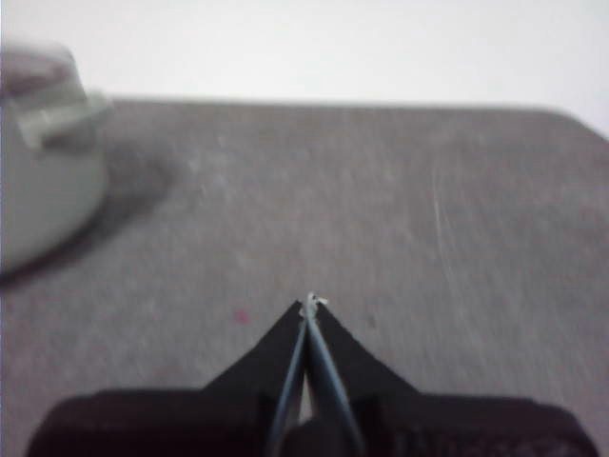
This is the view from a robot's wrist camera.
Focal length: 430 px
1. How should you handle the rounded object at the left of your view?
I should approach it slowly and get a clearer view before gripping it, because it is blurry and only partly in view.
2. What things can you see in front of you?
I can see a dark grey surface with a small reddish spot on it, part of a pale rounded object at the left, and my own dark gripper at the bottom.
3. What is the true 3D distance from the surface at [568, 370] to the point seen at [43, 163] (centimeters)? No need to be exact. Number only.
37
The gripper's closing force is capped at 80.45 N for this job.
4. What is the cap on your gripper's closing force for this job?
The closing force is capped at 80.45 N.
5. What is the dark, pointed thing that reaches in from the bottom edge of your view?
It is my own gripper, with its fingers meeting near the middle.
